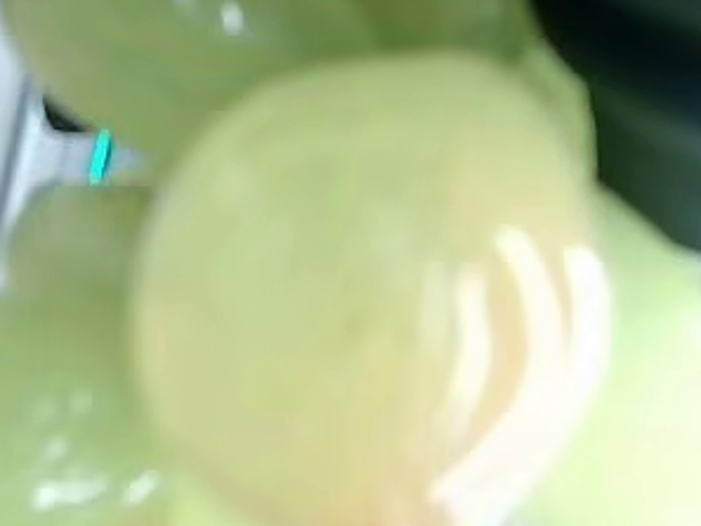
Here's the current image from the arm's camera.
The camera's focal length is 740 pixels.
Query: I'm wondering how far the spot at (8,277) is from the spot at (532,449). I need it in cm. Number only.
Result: 5.2
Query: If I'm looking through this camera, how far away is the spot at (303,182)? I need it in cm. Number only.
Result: 5.2
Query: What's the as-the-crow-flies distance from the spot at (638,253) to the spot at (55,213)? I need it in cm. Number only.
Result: 5.7
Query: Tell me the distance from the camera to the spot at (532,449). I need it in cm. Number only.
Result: 5.4
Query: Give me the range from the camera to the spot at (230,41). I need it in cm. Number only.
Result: 6.6
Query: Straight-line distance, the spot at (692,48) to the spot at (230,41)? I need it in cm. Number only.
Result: 3.9
